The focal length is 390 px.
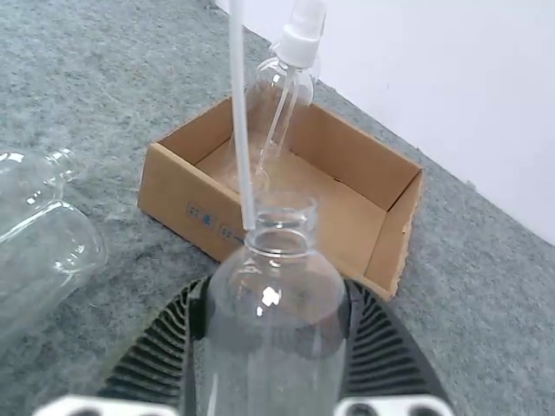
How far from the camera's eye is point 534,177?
16.03 inches

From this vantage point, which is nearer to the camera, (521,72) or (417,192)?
(417,192)

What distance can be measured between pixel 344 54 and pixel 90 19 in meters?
0.27

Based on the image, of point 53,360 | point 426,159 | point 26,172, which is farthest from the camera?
point 426,159

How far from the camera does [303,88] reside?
10.88 inches

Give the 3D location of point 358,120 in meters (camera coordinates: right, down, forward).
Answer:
(0.085, -0.103, 0.457)

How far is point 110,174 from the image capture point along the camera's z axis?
26.8 centimetres

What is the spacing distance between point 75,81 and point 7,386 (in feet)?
0.79

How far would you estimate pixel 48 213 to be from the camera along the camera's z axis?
23.0 cm

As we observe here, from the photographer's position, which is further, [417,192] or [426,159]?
[426,159]

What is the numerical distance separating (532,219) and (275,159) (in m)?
0.30

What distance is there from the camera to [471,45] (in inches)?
15.18

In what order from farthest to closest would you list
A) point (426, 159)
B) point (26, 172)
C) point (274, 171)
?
point (426, 159), point (274, 171), point (26, 172)

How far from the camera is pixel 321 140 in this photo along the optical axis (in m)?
0.34

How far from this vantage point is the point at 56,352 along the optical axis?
0.18 metres

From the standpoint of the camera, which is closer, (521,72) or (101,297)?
(101,297)

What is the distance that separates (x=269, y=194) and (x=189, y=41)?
0.754ft

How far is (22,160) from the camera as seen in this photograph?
247 mm

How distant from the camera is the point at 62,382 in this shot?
178 millimetres

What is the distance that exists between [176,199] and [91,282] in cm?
6.5

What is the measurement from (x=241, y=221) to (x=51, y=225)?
109 millimetres

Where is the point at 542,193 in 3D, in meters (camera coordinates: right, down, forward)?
(0.269, -0.016, 0.411)

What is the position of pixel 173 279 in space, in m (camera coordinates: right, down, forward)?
(-0.067, 0.042, 0.234)
